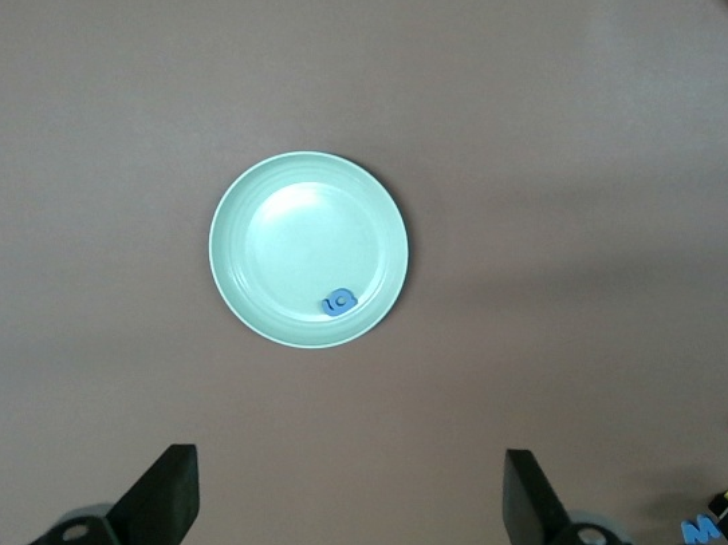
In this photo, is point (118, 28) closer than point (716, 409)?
Yes

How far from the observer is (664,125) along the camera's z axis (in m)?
0.502

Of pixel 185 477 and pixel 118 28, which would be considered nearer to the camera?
pixel 185 477

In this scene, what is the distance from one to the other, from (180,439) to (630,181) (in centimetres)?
56.4

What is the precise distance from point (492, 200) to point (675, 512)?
42.6 centimetres

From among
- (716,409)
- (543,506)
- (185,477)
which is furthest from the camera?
(716,409)

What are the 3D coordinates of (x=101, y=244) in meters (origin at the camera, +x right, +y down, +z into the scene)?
(-0.277, -0.030, 0.558)

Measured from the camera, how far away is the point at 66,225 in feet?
1.825

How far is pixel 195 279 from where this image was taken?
560 mm

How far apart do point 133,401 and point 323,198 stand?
0.317 metres

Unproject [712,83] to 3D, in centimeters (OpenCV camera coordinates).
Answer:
(34.1, -18.5, 49.2)

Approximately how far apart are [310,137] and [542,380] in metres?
0.358

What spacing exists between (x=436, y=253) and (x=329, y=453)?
0.259m

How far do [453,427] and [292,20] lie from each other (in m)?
0.456

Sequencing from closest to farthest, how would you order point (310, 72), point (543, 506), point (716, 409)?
point (543, 506) → point (310, 72) → point (716, 409)

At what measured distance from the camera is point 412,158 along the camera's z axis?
0.523m

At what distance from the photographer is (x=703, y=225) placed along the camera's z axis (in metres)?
0.519

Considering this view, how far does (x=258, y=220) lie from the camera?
21.17 inches

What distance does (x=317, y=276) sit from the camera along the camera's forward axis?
1.795 ft

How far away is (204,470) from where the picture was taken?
1.982ft

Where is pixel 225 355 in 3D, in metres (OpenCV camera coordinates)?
(-0.151, 0.091, 0.575)

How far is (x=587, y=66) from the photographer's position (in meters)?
0.496

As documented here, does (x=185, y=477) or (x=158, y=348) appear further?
(x=158, y=348)
